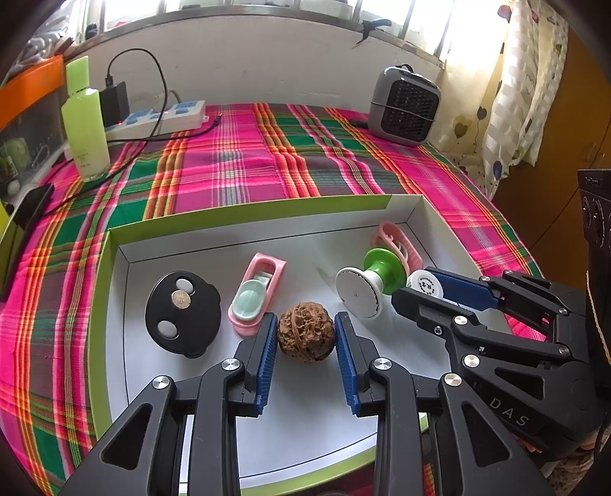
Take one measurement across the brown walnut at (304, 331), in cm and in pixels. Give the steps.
Physical size ≈ 3.0 cm
Opposite edges: (301, 302), (309, 363)
Size in the image = √((309 - 301)² + (363 - 302)²) = 62 px
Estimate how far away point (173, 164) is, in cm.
20.7
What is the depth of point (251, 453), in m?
0.09
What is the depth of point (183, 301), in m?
0.10
